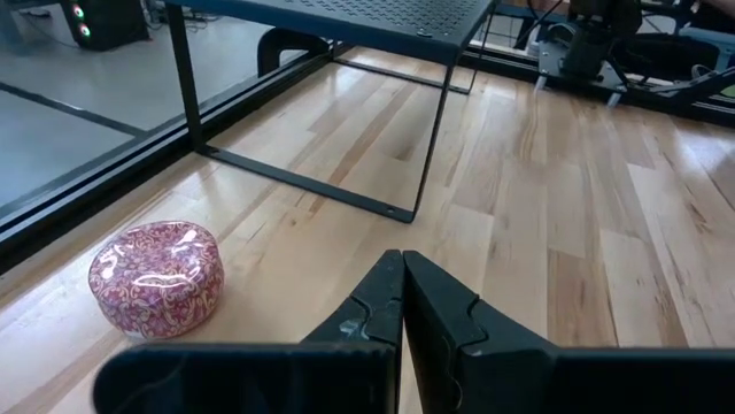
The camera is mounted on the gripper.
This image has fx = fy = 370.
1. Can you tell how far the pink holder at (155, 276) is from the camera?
Estimated at 18.7 cm.
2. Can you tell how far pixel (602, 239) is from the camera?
Estimated at 31.1 cm.
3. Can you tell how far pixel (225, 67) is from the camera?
Estimated at 237.3 cm.
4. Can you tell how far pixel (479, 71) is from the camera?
Estimated at 61.7 cm.
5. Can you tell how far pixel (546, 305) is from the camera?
Estimated at 25.0 cm.
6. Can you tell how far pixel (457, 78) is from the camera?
Estimated at 57.6 cm.
